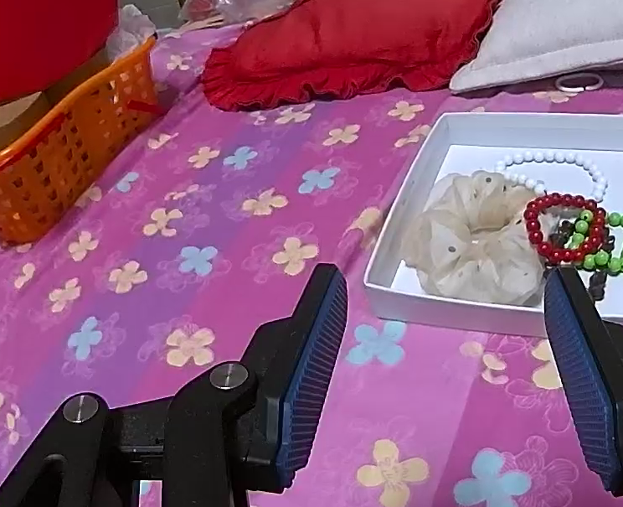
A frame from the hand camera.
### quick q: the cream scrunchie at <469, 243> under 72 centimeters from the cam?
yep

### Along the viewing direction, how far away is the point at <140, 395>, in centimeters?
34.4 centimeters

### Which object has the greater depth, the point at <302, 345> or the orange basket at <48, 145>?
the orange basket at <48, 145>

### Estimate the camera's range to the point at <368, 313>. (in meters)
0.342 meters

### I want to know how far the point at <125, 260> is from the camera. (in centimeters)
46.2 centimeters

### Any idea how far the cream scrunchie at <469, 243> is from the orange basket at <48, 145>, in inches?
17.0 inches

